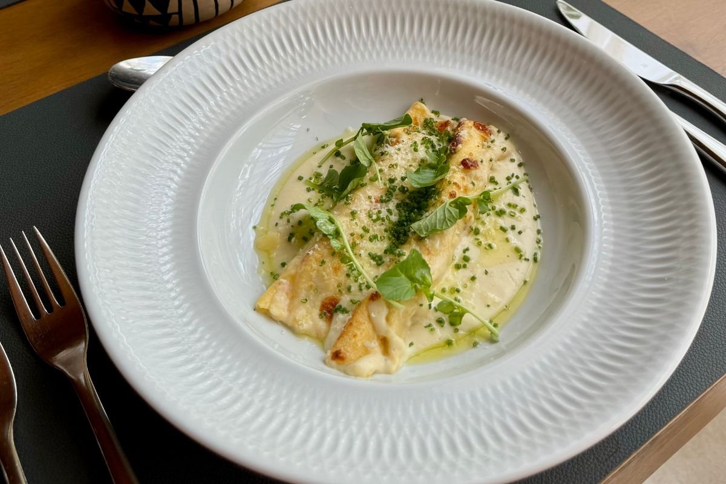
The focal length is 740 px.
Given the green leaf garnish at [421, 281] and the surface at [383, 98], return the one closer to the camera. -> the green leaf garnish at [421, 281]
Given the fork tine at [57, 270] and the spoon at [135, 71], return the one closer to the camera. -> the fork tine
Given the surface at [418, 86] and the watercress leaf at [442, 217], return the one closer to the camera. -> the watercress leaf at [442, 217]
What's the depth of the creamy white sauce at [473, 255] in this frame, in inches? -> 14.0 in
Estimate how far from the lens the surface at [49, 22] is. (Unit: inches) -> 18.0 in
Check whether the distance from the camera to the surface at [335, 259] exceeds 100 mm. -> yes
